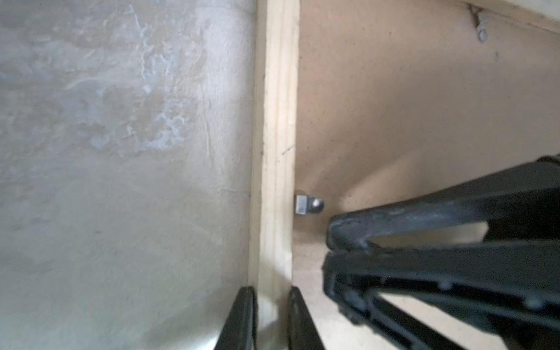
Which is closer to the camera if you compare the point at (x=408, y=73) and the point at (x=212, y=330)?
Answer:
the point at (x=212, y=330)
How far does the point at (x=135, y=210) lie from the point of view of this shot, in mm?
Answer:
88 millimeters
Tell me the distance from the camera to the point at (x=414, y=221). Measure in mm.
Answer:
88 millimeters
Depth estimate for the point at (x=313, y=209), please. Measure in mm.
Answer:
106 millimeters
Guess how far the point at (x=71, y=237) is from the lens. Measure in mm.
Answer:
81 millimeters
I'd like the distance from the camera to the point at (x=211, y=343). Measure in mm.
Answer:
97 millimeters
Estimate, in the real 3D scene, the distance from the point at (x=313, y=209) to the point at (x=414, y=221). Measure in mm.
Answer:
40 millimeters
